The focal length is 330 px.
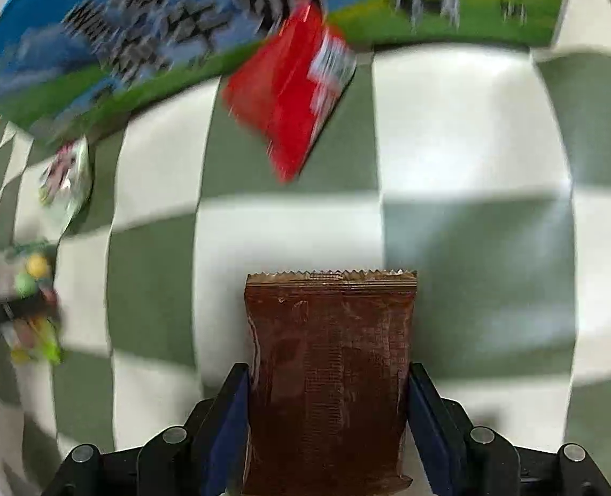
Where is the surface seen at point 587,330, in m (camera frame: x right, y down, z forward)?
(0.111, 0.029, 0.092)

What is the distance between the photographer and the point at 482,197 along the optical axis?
0.115 m

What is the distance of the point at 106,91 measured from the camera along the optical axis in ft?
0.506

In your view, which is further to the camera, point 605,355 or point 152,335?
point 152,335

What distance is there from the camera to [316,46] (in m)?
0.109

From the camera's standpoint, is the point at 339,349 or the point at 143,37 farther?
the point at 143,37

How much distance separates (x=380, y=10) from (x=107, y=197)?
0.611 ft

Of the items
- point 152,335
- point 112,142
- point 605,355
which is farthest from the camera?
point 112,142

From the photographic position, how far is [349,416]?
0.301 feet

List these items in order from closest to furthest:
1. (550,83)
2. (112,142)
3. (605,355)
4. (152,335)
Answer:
(605,355), (550,83), (152,335), (112,142)

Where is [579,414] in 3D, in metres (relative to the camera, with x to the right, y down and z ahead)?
(0.111, 0.064, 0.086)

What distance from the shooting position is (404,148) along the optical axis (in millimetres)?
128

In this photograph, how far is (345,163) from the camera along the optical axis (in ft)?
0.442

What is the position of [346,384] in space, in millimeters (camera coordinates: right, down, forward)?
(12, 41, 94)

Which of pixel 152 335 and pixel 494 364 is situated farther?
pixel 152 335

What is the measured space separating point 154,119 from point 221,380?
0.156 meters

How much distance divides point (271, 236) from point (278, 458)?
8.7cm

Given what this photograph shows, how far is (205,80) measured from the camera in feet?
0.530

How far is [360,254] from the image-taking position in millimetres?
126

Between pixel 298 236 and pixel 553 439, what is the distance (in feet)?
0.451

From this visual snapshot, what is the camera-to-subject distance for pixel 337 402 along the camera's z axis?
93 millimetres

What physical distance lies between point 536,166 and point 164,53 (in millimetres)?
179

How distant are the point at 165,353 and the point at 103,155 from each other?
147mm
